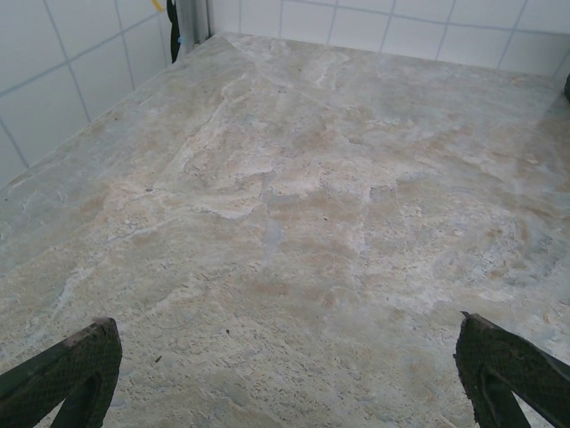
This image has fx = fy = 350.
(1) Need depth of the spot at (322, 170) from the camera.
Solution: It's roughly 25.3 cm from the lens.
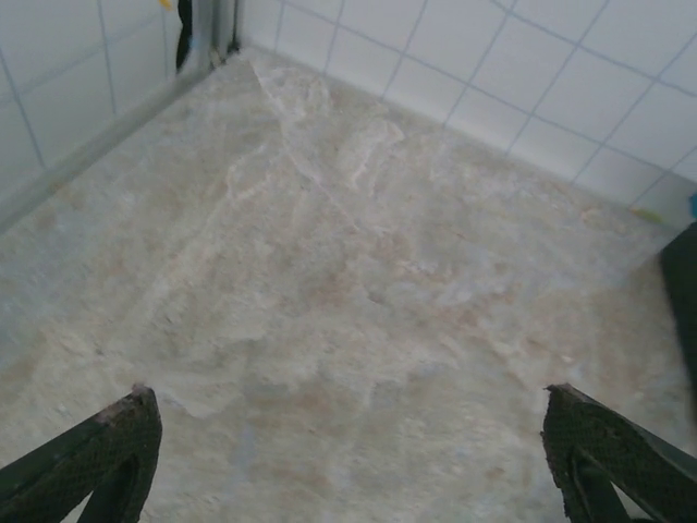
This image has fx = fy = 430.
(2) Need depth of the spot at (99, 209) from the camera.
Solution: It's roughly 27.2 cm from the lens.
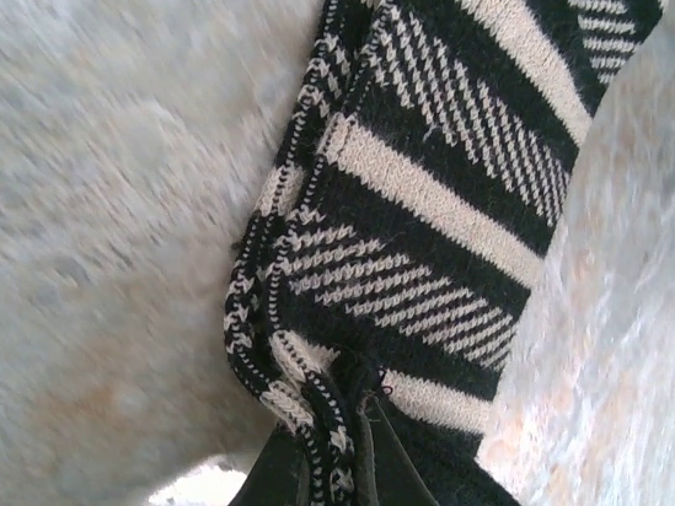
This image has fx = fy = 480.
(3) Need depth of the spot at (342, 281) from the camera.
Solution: It's roughly 9.3 cm from the lens.
